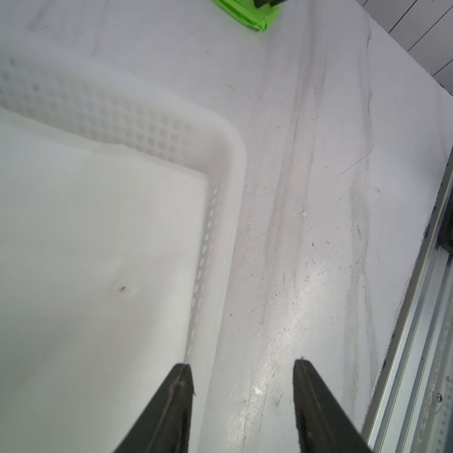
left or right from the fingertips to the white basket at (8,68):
Left.
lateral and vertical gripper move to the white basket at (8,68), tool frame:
Left 17.5 cm; up 10.2 cm.
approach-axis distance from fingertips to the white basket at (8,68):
16.7 cm.
